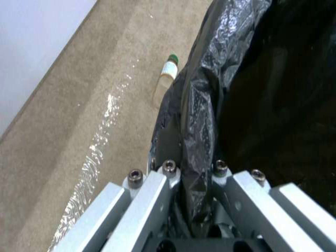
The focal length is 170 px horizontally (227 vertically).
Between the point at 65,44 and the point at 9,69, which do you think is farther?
the point at 65,44

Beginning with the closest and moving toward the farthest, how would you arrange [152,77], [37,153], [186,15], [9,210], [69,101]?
[9,210]
[37,153]
[69,101]
[152,77]
[186,15]

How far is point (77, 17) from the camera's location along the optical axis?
1.926 feet

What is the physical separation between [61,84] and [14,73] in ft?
0.400

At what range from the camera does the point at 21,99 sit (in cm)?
45.7

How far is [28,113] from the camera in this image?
47.6 cm

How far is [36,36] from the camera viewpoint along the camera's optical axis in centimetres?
44.7

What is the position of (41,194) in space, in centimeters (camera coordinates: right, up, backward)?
(-31.5, -12.9, -42.0)

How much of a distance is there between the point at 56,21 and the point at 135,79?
261 millimetres

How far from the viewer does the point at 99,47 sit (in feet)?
2.029

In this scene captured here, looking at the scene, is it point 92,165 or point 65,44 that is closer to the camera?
point 92,165

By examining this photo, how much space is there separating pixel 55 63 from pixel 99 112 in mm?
190

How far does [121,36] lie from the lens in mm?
664

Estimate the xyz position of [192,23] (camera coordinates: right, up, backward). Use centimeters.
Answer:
(11.5, 36.4, -80.6)

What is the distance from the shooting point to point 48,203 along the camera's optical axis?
1.374 feet

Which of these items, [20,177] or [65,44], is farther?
[65,44]

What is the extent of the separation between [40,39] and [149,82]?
32.8cm

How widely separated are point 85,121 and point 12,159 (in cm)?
18.4

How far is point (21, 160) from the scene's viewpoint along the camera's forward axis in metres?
0.434

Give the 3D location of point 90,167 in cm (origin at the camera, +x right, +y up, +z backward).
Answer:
(-21.6, -8.6, -47.1)

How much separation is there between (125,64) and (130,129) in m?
0.195

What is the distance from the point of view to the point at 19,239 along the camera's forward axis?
382mm

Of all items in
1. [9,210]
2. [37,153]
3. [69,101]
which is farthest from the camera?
[69,101]
